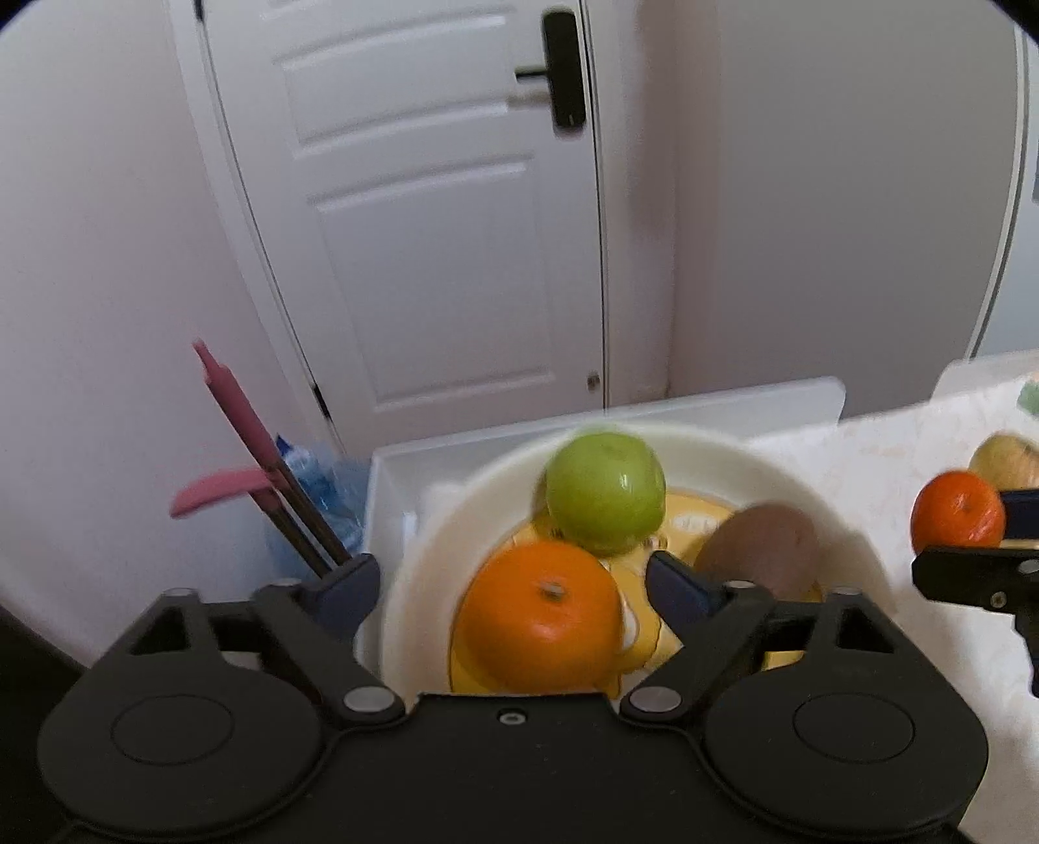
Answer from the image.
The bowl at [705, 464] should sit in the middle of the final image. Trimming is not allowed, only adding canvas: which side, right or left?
right

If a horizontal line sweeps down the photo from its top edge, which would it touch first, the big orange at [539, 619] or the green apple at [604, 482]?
the green apple

